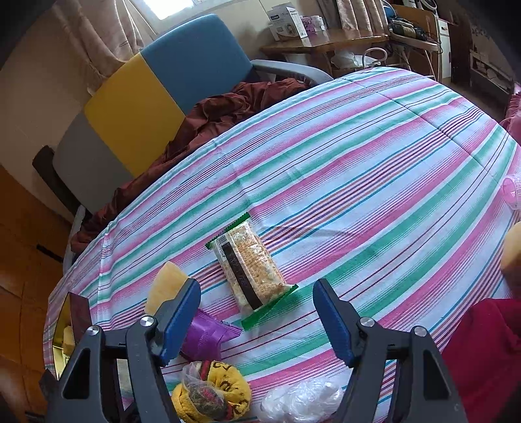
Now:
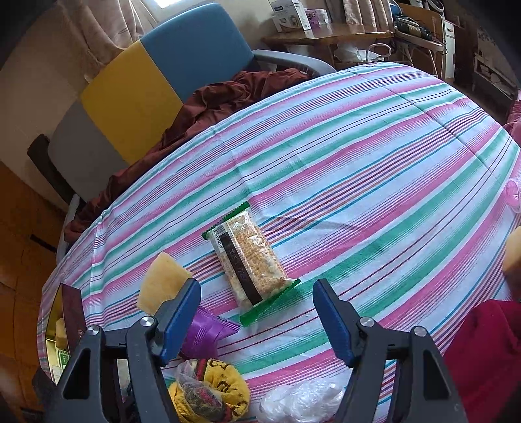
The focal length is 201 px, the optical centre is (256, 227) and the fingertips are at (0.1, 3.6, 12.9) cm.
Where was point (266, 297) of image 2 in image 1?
[265, 302]
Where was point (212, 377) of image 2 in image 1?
[215, 378]
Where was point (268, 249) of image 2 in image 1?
[267, 257]
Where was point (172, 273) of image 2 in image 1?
[178, 281]
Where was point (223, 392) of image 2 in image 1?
[225, 391]
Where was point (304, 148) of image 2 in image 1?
[301, 158]
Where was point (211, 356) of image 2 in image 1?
[215, 358]
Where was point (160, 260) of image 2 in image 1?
[166, 270]
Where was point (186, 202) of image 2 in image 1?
[190, 214]
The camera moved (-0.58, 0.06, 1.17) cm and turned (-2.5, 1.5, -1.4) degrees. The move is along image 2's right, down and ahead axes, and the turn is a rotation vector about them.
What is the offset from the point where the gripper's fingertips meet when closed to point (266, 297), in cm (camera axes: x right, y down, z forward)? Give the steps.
Same point in image 1: (265, 302)
Lens distortion: small
Without the rotation = (265, 302) rotated by (2.5, -1.5, 1.4) degrees = (258, 292)
Disparity in x = 258 - 266 = -8 px, too small to triangulate
Depth ≈ 16.0 cm
Right of the camera ≈ 0.8 cm
Down from the camera ≈ 5.9 cm
From the fingertips = (right, down, depth) - fingertips = (0.8, 5.9, 16.0) - (0.1, 3.6, 12.9) = (0.7, 2.3, 3.1) cm
Between the fingers? no
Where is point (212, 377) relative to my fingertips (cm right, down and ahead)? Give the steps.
Same point in image 1: (215, 378)
Lens distortion: noticeable, but triangulation still works here
Without the rotation = (215, 378) rotated by (2.5, -1.5, 1.4) degrees = (207, 364)
Disparity in y = 364 - 377 = -13 px
Pixels from centre = 364 - 227 = 137 px
Depth = (focal length × move down - pixels from centre × move ahead) / disparity = (201 × 0.06 - 137 × 1.17) / (-13) = (12.06 - 160.29) / (-13) = -148.23 / (-13) = 11.4 cm
Right of the camera ≈ -3.2 cm
Down from the camera ≈ 11.1 cm
From the fingertips = (right, down, depth) - fingertips = (-3.2, 11.1, 11.4) - (0.1, 3.6, 12.9) = (-3.3, 7.5, -1.5) cm
Between the fingers? no
